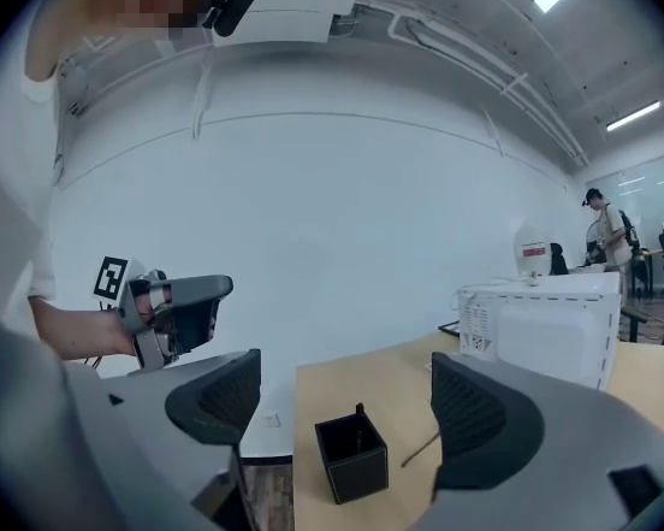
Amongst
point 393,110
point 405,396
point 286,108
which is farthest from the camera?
point 393,110

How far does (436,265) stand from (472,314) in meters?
0.58

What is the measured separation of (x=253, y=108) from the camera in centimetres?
87.8

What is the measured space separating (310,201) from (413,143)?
2.767ft

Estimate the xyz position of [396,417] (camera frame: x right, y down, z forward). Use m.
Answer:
(0.152, 0.366, 0.348)

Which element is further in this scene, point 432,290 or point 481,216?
point 481,216

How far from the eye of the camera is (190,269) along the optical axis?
78.4cm

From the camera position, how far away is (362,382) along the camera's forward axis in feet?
1.75

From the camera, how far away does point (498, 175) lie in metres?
1.19

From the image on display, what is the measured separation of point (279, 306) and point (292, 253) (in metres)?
0.26

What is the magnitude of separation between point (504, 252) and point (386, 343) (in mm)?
1245

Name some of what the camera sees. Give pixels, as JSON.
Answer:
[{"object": "pen holder", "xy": [350, 458]}]

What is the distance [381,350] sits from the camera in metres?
0.76

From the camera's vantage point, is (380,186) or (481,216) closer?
(380,186)

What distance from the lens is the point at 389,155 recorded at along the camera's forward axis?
3.275ft

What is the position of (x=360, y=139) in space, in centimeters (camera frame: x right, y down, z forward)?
(16.9, -77.6, 97.5)

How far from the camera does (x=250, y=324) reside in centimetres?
81.9

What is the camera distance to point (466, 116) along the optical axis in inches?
47.14
